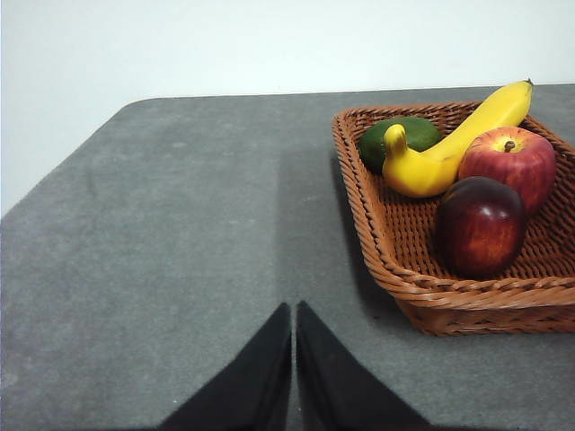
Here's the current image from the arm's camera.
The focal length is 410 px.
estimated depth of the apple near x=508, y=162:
30.5 centimeters.
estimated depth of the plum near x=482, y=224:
25.9 centimeters.
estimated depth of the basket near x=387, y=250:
23.7 centimeters.
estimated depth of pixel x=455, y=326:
24.0 centimeters.
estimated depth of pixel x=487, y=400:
22.3 centimeters.
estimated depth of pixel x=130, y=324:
27.5 centimeters.
